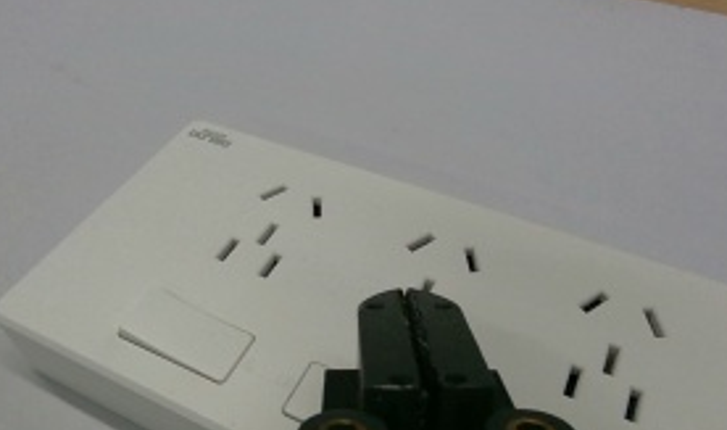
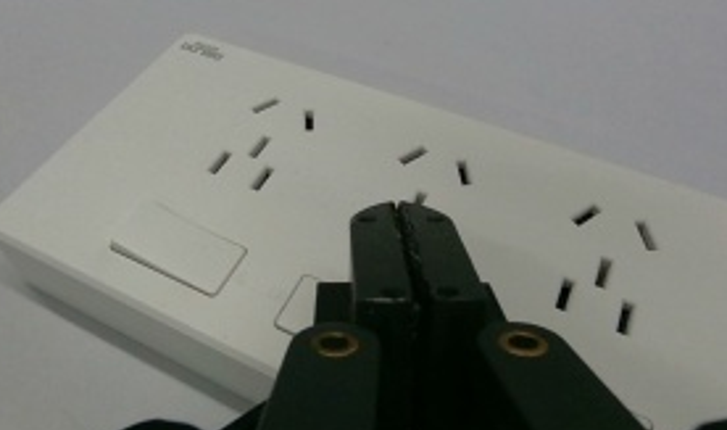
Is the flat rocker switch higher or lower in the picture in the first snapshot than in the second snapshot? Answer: lower
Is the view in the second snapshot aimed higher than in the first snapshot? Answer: no
